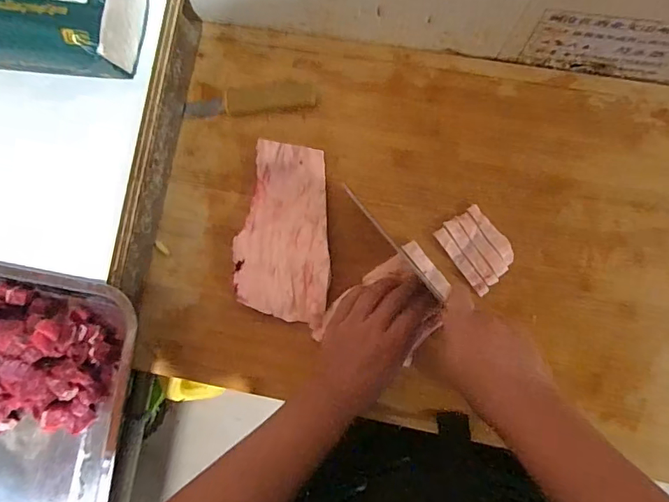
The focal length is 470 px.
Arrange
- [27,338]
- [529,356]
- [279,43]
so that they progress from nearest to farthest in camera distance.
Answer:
[529,356] → [27,338] → [279,43]

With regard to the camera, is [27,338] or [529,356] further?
[27,338]

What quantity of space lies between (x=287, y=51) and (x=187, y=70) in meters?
0.109

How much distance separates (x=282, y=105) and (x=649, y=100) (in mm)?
381

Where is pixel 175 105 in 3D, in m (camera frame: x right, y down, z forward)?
(-0.166, -0.152, 0.488)

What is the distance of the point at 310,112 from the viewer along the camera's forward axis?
0.496 m

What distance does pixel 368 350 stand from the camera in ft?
1.395

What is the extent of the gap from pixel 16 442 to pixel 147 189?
0.914ft

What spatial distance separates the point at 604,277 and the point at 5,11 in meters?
0.580

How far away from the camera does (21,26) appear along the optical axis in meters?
0.377

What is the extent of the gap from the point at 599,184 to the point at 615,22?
0.155 m

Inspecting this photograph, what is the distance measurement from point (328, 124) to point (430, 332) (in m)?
0.242

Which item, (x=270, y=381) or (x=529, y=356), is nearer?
(x=529, y=356)

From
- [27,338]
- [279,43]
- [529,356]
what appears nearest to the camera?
[529,356]

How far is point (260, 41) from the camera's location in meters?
0.505

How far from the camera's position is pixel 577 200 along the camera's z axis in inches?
18.13

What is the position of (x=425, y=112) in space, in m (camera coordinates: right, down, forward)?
(0.098, -0.149, 0.489)

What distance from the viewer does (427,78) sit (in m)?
0.488

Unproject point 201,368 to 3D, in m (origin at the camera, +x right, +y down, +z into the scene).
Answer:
(-0.139, 0.122, 0.510)

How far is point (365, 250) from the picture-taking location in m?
0.488

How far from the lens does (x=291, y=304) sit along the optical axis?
1.593 feet

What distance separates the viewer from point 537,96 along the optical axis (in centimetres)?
46.4

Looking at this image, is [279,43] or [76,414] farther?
[279,43]
